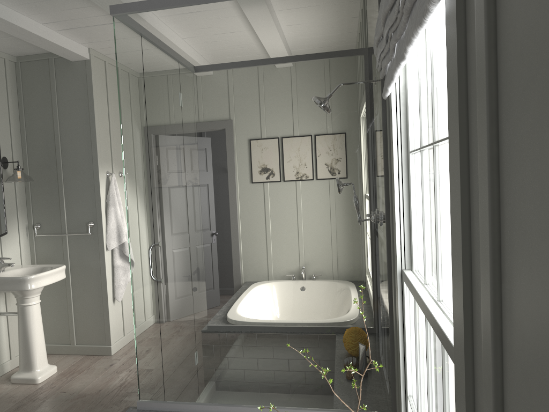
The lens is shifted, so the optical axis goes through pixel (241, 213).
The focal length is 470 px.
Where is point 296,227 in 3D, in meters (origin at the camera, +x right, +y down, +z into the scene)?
(0.24, 0.06, 2.07)

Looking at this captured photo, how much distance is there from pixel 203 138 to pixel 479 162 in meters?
1.58

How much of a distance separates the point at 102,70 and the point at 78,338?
2.51 meters

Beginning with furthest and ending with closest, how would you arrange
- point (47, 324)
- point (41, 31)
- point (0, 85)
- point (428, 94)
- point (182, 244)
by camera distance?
point (47, 324) → point (0, 85) → point (41, 31) → point (182, 244) → point (428, 94)

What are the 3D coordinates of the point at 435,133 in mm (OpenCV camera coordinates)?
(509, -209, 1245)

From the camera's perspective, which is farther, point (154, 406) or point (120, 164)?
point (120, 164)

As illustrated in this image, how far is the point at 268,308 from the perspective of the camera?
2.13 m

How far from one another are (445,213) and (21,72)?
4279 millimetres

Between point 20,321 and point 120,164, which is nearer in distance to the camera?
point 20,321

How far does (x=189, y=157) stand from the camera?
2154 mm

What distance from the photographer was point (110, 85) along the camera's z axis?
15.0 ft

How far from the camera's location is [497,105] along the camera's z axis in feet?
1.98

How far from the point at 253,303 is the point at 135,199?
728 mm

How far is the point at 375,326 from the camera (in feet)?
6.68

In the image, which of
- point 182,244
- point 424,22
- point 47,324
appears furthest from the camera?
point 47,324

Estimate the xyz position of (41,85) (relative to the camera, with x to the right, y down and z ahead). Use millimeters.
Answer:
(-1828, -1167, 4327)

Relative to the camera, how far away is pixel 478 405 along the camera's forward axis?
754mm

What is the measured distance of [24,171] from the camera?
4411 mm

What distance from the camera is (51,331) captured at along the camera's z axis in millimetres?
4490

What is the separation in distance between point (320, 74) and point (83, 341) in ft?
11.5

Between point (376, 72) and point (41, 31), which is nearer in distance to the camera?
point (376, 72)

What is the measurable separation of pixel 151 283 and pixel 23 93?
3.02 metres

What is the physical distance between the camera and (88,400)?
3.46 metres
